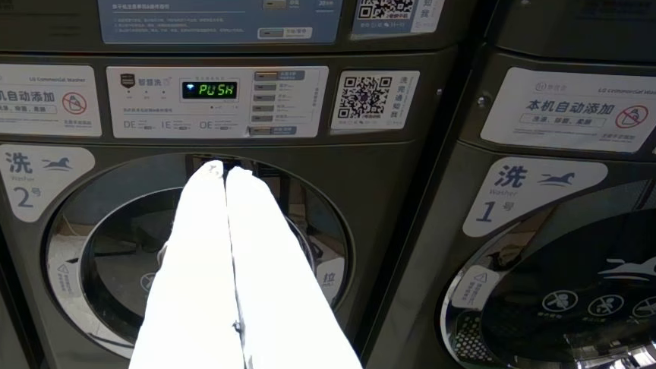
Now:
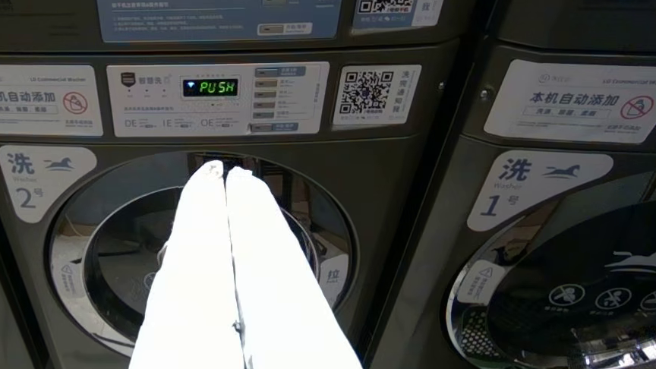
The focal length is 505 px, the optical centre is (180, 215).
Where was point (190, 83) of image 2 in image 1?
[190, 85]
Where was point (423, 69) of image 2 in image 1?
[421, 75]
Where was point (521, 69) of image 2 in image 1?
[518, 77]
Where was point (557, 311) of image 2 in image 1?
[550, 317]
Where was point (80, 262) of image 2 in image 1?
[76, 261]
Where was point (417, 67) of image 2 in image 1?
[415, 74]
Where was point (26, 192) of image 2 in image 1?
[23, 191]
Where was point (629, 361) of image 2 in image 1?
[621, 367]
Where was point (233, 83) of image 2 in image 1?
[232, 86]
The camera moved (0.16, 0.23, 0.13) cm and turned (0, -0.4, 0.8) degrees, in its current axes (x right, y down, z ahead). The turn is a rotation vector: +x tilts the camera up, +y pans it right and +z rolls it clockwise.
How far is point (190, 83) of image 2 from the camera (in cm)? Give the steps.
Same point in image 1: (190, 85)
Lens distortion: small
With the camera's turn undone = (190, 85) rotated by (0, 0.4, -0.8) degrees = (192, 85)
Disparity in x = 192 - 190 = 2 px, too small to triangulate
Estimated depth ~ 64.0 cm
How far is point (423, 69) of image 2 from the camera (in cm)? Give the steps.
Same point in image 1: (421, 75)
Lens distortion: small
With the camera's turn undone = (421, 75) rotated by (0, 0.4, -0.8) degrees = (423, 71)
Disparity in y = 71 - 69 = 2 px, too small to triangulate
Estimated depth ~ 63.4 cm
